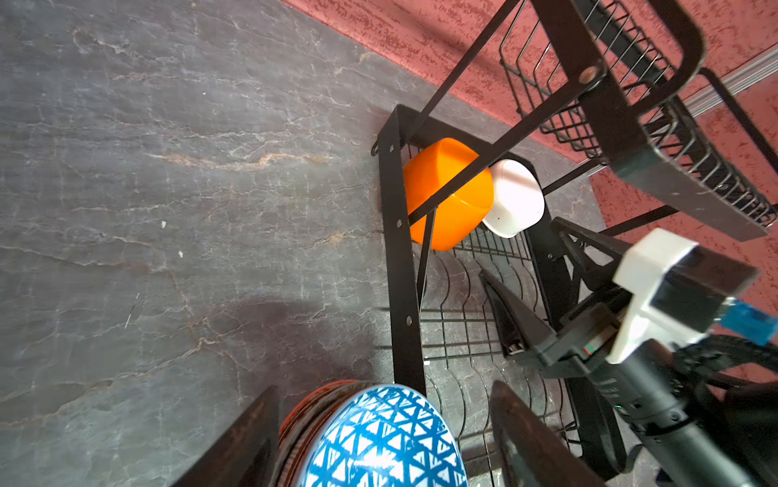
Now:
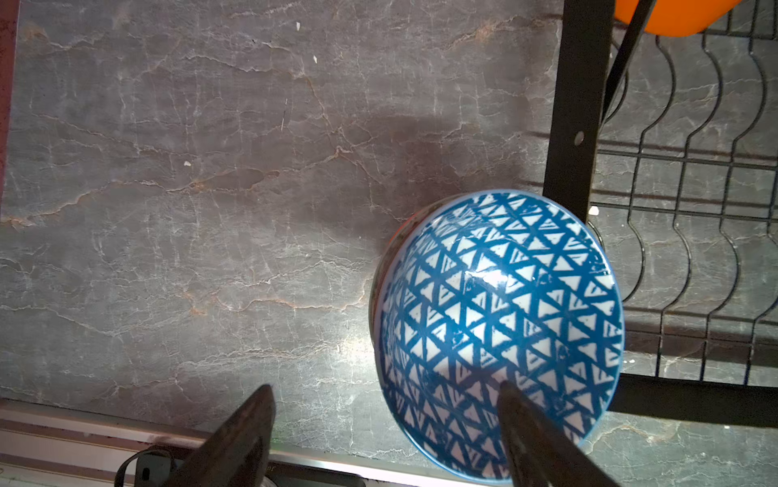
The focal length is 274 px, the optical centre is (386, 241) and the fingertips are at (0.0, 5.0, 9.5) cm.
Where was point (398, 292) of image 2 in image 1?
out of view
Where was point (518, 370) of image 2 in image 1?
out of view
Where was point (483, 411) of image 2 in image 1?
out of view
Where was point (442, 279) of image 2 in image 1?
[329, 474]
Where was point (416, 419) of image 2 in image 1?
out of view
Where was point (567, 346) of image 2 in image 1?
out of view
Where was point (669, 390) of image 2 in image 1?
out of view
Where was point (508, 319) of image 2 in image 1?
out of view
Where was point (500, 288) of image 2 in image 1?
[378, 465]
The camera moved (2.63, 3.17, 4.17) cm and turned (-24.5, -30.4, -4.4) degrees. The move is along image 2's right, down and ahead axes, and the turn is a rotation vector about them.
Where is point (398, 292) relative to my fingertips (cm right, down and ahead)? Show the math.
In image 1: out of view, so can't triangulate
Estimated depth: about 14.1 cm
Right of the camera = (x - centre x) * depth / focal length = (398 - 386) * 14.1 / 274 = 0.6 cm
Down from the camera = (y - centre y) * depth / focal length = (292 - 241) * 14.1 / 274 = 2.6 cm
From the fingertips = (right, down, depth) - fingertips = (0.6, 2.6, 14.1) - (0.0, 5.0, 9.5) = (0.6, -2.4, 4.6) cm
Is that point where the fingertips would close? no
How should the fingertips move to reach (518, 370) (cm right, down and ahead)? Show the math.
In image 1: out of view, so can't triangulate
Estimated depth: about 15.1 cm
Right of the camera: about 7.3 cm
Down from the camera: about 6.6 cm
From the fingertips = (right, down, depth) - fingertips = (7.3, 6.6, 15.1) - (0.0, 5.0, 9.5) = (7.3, 1.6, 5.6) cm
Is that point where the fingertips would close? no
